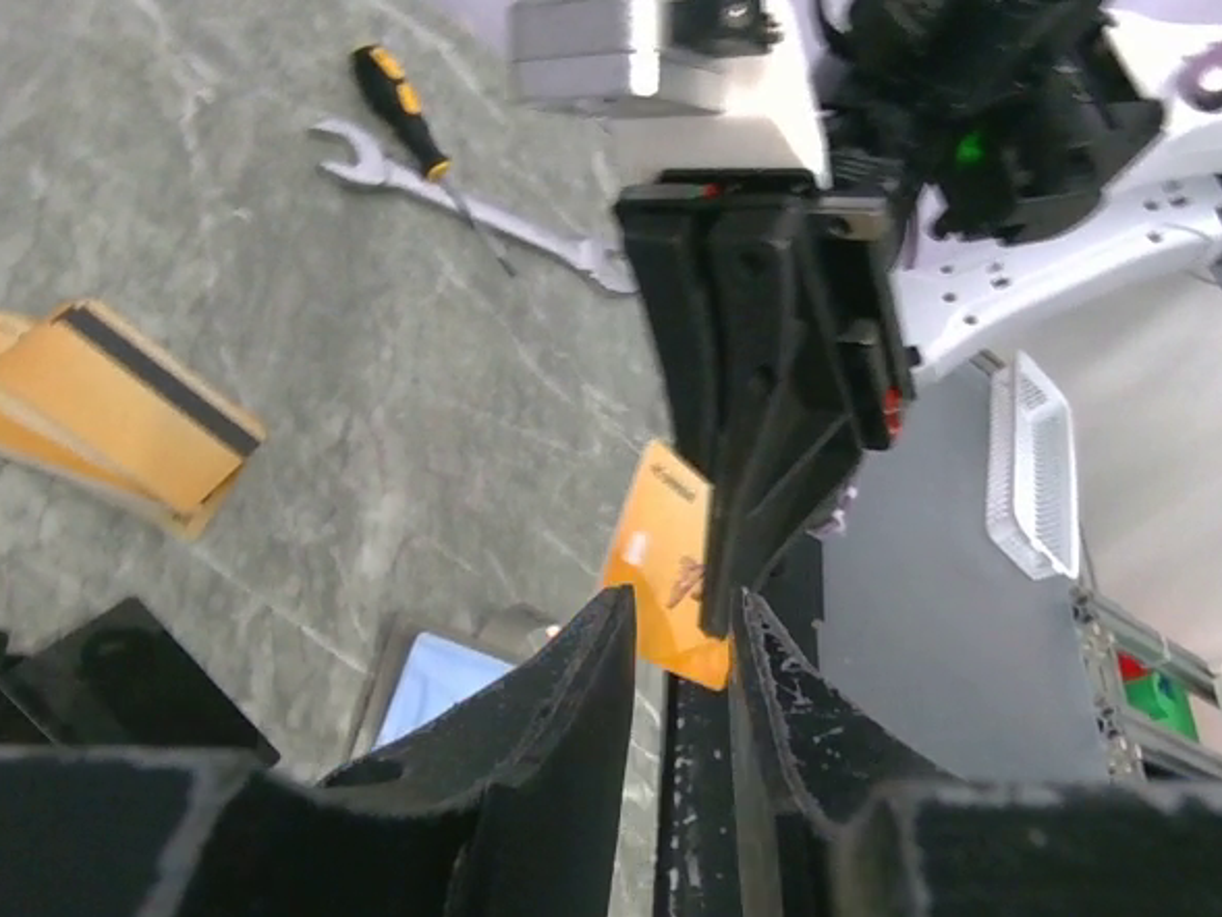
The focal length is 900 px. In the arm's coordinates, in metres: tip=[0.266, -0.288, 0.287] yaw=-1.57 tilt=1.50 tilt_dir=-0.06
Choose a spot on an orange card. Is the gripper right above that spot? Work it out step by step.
Orange card: at (656, 548)
Going straight down, the gripper lands at: (239, 876)
Error right in the picture: about 0.037 m
Error up in the picture: about 0.055 m
Picture right, in the arm's axes = (cos(yaw), sin(yaw)) = (cos(-1.57), sin(-1.57)) = (0.001, -1.000)
Picture up, in the arm's axes = (-sin(yaw), cos(yaw)) = (1.000, 0.001)
Move = error right * picture right + error up * picture up = 0.037 * (0.001, -1.000) + 0.055 * (1.000, 0.001) = (0.055, -0.037) m
Goal = tip + move = (0.266, -0.288) + (0.055, -0.037) = (0.321, -0.325) m
Distance to move = sqrt(0.055^2 + (-0.037)^2) = 0.066 m
Lined up (within 0.02 m)? 0.066 >= 0.02, so no
